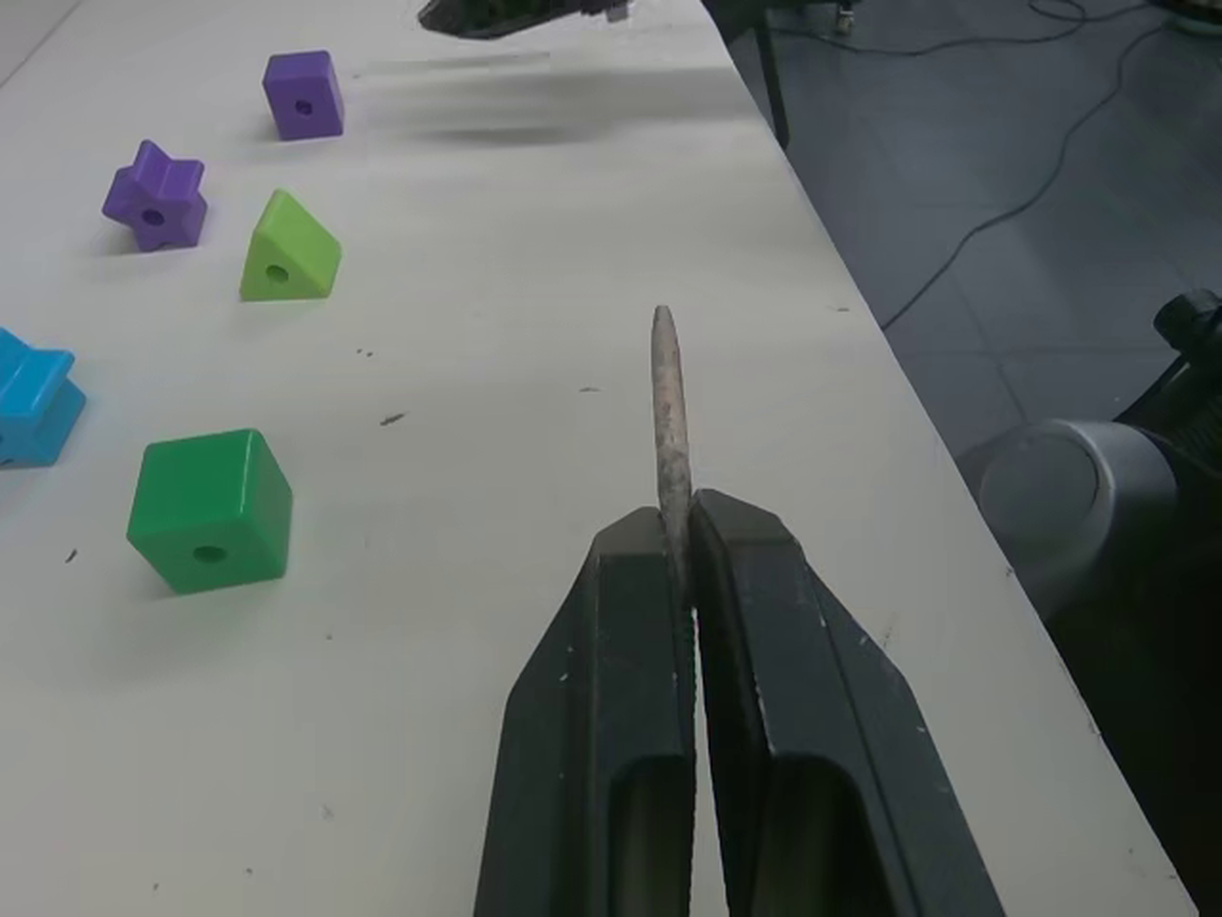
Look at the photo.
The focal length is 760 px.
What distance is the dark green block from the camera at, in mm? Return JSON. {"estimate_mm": 180}
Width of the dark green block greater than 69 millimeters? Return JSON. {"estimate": false}
